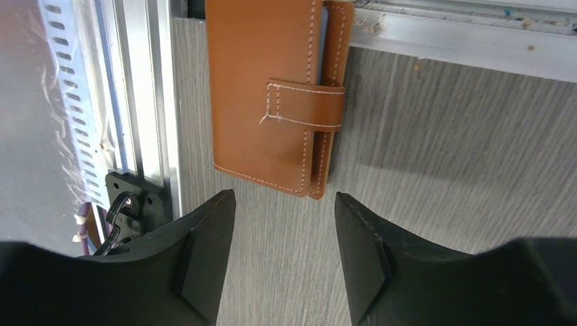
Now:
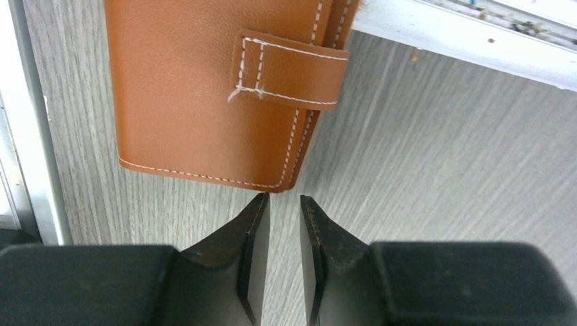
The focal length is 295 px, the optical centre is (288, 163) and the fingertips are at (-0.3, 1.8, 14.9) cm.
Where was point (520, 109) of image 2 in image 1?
[571, 117]
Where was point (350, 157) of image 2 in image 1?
[371, 160]
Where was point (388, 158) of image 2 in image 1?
[409, 165]
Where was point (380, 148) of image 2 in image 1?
[399, 154]
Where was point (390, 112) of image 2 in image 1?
[403, 118]
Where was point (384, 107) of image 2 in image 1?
[396, 114]
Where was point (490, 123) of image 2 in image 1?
[530, 133]
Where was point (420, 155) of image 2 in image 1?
[445, 165]
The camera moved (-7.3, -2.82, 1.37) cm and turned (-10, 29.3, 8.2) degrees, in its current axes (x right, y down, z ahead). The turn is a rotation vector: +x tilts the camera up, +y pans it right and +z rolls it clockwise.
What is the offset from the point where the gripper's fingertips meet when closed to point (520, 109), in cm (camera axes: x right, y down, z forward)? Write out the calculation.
Match in image 1: (571, 117)
Lens distortion: small
With the camera's turn undone = (571, 117) rotated by (10, -29.3, -8.2) degrees = (361, 58)
Shift in x = 361 − 520 = -159 px
Pixels from centre = 361 − 288 = 73 px
Depth = (focal length × move right − pixels from centre × move ahead) ÷ shift = (295 × (-7.3) − 73 × 1.37) ÷ (-159) = (-2153.5 − 100.01) ÷ (-159) = -2253.51 ÷ (-159) = 14.2 cm
Right of the camera ≈ 11.3 cm
Down from the camera ≈ -2.7 cm
From the fingertips = (right, down, depth) − fingertips = (11.3, -2.7, 14.2) − (-0.3, 1.8, 14.9) = (11.6, -4.5, -0.7) cm
Between the fingers? no
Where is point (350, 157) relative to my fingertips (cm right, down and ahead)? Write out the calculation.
Match in image 1: (371, 160)
Lens distortion: small
With the camera's turn undone = (371, 160) rotated by (10, -29.3, -8.2) degrees = (212, 106)
Shift in x = 212 − 350 = -138 px
Pixels from centre = 212 − 288 = -76 px
Depth = (focal length × move right − pixels from centre × move ahead) ÷ shift = (295 × (-7.3) − (-76) × 1.37) ÷ (-138) = (-2153.5 − (-104.12)) ÷ (-138) = -2049.38 ÷ (-138) = 14.9 cm
Right of the camera = (x − centre x) × depth ÷ focal length = (350 − 288) × 14.9 ÷ 295 = 3.1 cm
Down from the camera = (y − centre y) × depth ÷ focal length = (157 − 163) × 14.9 ÷ 295 = -0.3 cm
From the fingertips = (right, down, depth) − fingertips = (3.1, -0.3, 14.9) − (-0.3, 1.8, 14.9) = (3.4, -2.1, 0.0) cm
Between the fingers? no
